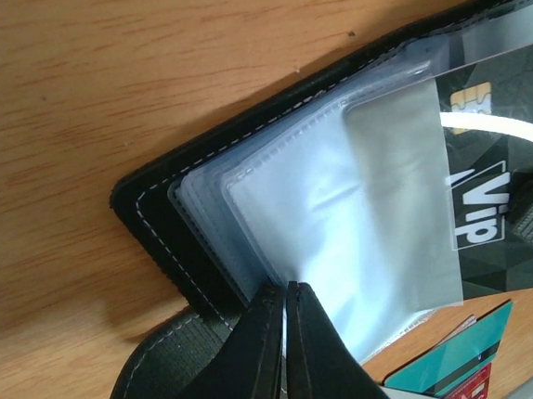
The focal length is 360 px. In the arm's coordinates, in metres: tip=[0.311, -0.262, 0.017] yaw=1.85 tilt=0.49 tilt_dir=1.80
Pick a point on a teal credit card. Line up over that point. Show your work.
Teal credit card: pixel (440, 370)
Going straight down, the gripper lands at: (269, 280)
Error right in the image: about 0.097 m
Error up in the image: about -0.104 m
Image right, in the arm's axes = (cos(yaw), sin(yaw)) = (cos(1.85), sin(1.85)) = (-0.276, 0.961)
Image up, in the arm's axes = (-sin(yaw), cos(yaw)) = (-0.961, -0.276)
Move = error right * image right + error up * image up = 0.097 * (-0.276, 0.961) + (-0.104) * (-0.961, -0.276) = (0.073, 0.122) m
Goal = tip + move = (0.311, -0.262) + (0.073, 0.122) = (0.384, -0.140) m
Length of the move = sqrt(0.073^2 + 0.122^2) = 0.142 m
Lined up already (within 0.02 m)? 0.142 >= 0.02, so no
